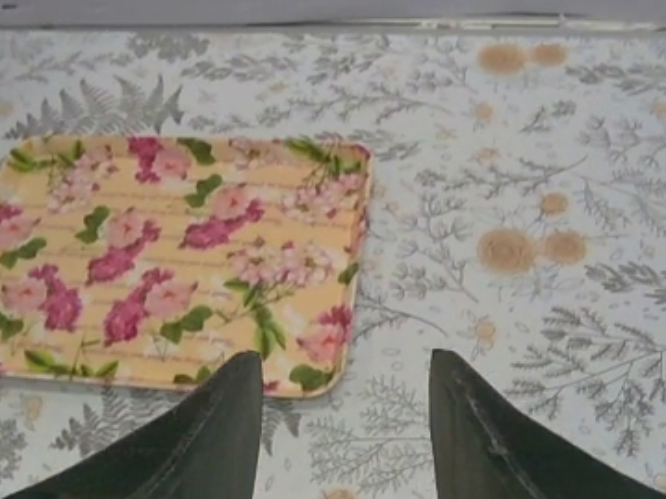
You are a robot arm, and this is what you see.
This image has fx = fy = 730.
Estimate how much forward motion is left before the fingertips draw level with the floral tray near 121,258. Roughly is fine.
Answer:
11 inches
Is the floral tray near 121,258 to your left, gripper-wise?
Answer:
yep
